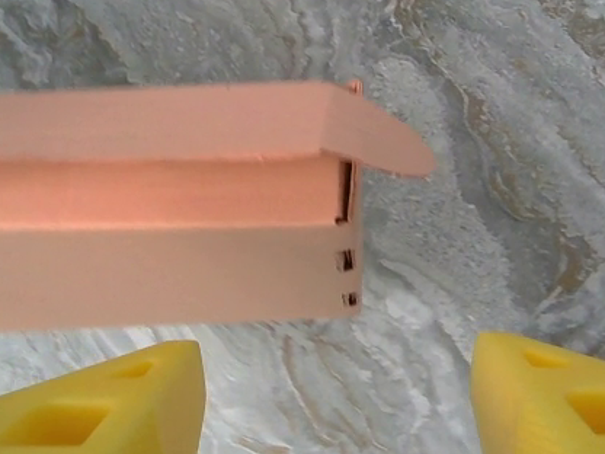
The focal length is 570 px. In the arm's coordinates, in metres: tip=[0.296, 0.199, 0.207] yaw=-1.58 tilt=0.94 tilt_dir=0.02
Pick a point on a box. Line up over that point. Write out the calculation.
Box: at (185, 204)
Going straight down, the gripper lands at: (352, 421)
Gap right in the picture ≈ -0.038 m
Gap up in the picture ≈ 0.043 m
Picture right, in the arm's axes = (cos(yaw), sin(yaw)) = (cos(-1.58), sin(-1.58)) = (-0.009, -1.000)
Picture up, in the arm's axes = (-sin(yaw), cos(yaw)) = (1.000, -0.009)
Move = gap right × picture right + gap up × picture up = -0.038 × (-0.009, -1.000) + 0.043 × (1.000, -0.009) = (0.043, 0.038) m
Goal = tip + move = (0.296, 0.199) + (0.043, 0.038) = (0.339, 0.237) m
Length of the move = √(0.043² + 0.038²) = 0.057 m
Lined up before moving (within 0.02 m)? 0.057 ≥ 0.02, so no
